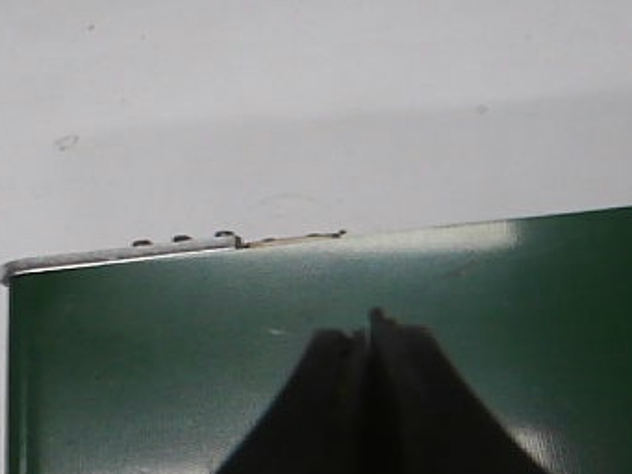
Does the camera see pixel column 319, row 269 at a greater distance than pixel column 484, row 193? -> No.
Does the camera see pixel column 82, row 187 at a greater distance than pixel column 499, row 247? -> Yes.
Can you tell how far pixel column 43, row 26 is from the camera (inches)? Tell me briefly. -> Its depth is about 16.1 in.
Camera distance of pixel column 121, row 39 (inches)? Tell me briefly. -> 16.0 in, roughly.
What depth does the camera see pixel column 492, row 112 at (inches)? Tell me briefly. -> Approximately 15.6 in.
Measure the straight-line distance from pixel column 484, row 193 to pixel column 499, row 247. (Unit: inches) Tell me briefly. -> Close to 3.1 in.
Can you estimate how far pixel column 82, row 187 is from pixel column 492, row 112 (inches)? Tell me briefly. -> My estimate is 7.1 in.
